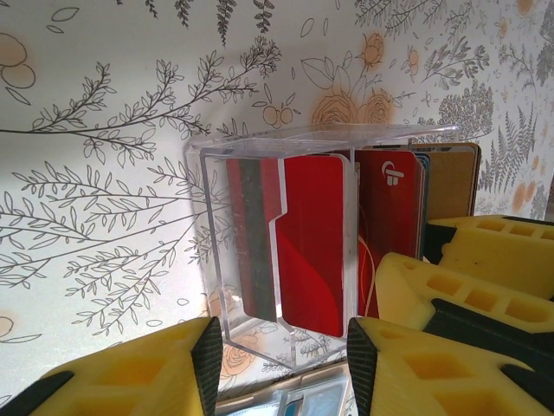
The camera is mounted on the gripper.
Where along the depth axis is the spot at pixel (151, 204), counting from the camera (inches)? 5.7 inches.
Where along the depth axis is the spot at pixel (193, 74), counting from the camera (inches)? 5.6 inches.
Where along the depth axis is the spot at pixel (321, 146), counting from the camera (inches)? 5.4 inches.
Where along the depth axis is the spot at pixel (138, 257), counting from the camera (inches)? 5.7 inches.
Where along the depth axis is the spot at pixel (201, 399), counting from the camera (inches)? 2.9 inches.
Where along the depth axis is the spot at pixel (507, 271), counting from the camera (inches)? 5.5 inches.
